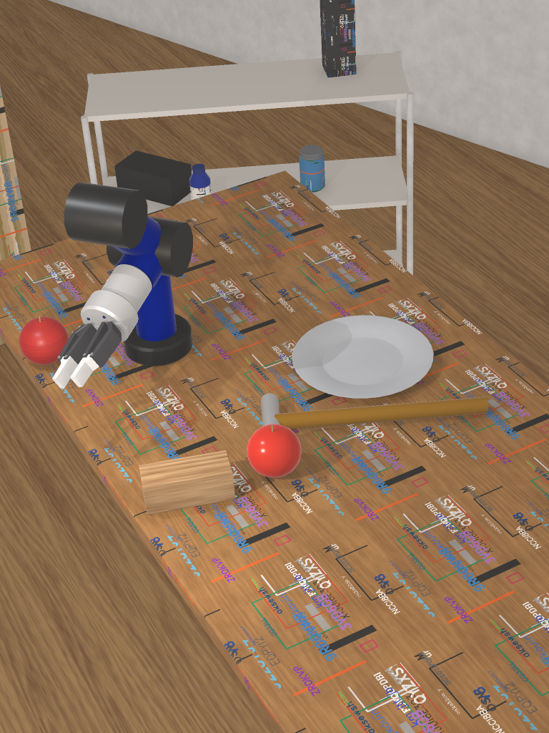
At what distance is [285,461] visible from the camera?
6.470 ft

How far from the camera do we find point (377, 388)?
2153mm

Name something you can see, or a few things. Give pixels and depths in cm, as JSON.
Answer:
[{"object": "plate", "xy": [362, 356], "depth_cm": 223.2}, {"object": "block", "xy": [187, 482], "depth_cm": 194.4}]

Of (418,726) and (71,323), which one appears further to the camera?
(71,323)

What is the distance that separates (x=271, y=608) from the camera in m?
1.806

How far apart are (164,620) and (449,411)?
120.7cm

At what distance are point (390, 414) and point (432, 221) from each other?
237.3 centimetres

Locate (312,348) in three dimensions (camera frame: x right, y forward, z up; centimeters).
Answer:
(6.2, 224.6, 2.8)

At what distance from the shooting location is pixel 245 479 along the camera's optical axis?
2013 mm

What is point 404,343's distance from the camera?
2.248 m

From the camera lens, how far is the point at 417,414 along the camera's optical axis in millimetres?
2087

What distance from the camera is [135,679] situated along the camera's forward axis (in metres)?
2.936

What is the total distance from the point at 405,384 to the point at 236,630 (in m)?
0.545

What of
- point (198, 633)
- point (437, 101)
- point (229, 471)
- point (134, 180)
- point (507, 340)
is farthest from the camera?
point (437, 101)

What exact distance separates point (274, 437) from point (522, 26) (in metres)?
2.816

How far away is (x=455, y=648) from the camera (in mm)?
1733

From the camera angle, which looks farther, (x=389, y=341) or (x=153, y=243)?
(x=389, y=341)

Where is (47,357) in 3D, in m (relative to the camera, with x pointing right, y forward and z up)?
(-0.365, 2.235, 0.014)
